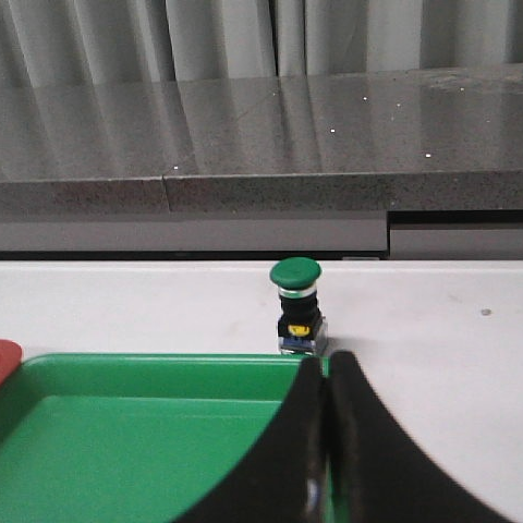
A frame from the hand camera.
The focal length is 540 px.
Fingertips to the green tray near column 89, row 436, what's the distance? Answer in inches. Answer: 12.2
